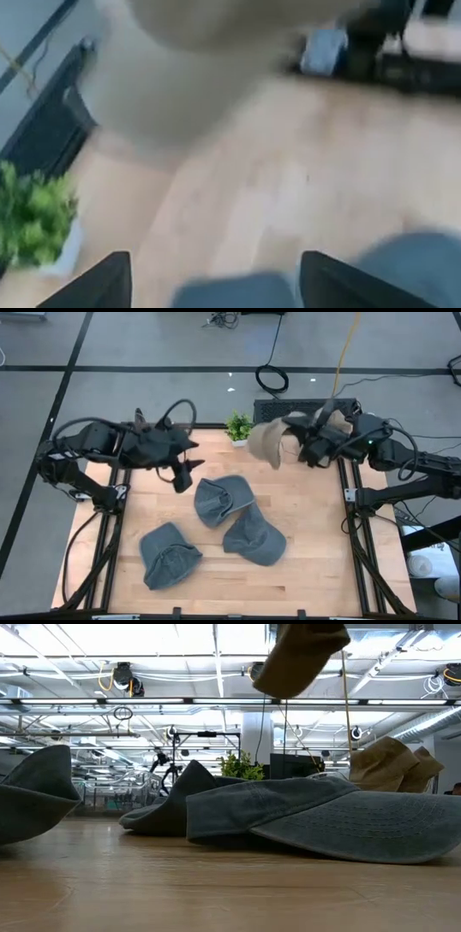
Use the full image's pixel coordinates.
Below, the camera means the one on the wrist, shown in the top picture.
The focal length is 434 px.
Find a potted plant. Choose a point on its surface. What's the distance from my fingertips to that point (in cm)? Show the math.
Where the fingertips would meet: at (210, 265), depth ≈ 11.0 cm
Potted plant: at (22, 213), depth ≈ 44.8 cm
Forward = object depth - fingertip depth = 44.8 - 11.0 = 33.8 cm
Right of the fingertips ≈ -16.4 cm
Down from the fingertips ≈ 0.6 cm
Distance = √(forward² + right² + down²) = √(33.8² + (-16.4)² + 0.6²) = 37.6 cm
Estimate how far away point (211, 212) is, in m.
0.579
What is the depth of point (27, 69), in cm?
217.9
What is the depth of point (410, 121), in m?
0.620
